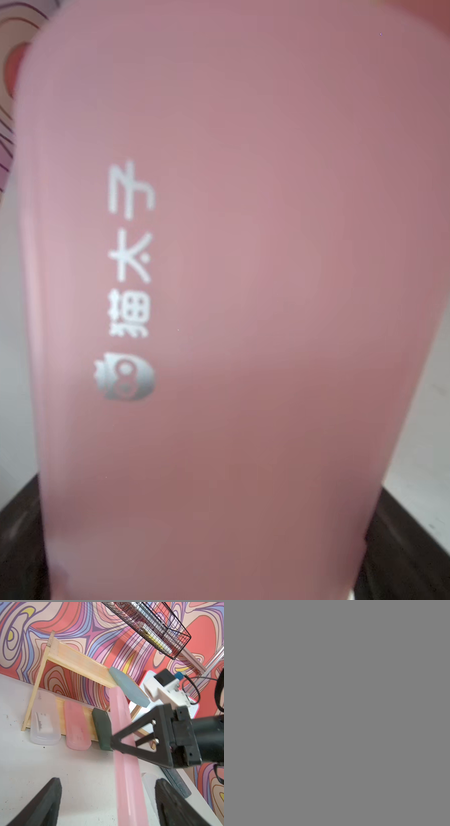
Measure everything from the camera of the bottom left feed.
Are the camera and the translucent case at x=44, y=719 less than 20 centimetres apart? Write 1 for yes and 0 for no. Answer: 0
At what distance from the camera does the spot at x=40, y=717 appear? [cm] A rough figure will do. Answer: The depth is 37 centimetres.
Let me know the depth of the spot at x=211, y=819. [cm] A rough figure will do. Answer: I'd say 53 centimetres.
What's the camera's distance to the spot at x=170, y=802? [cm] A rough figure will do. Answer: I'd estimate 7 centimetres.
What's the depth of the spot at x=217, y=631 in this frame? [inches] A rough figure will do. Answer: About 27 inches.
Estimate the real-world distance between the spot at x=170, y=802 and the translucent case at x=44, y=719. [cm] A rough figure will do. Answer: Just about 38 centimetres.
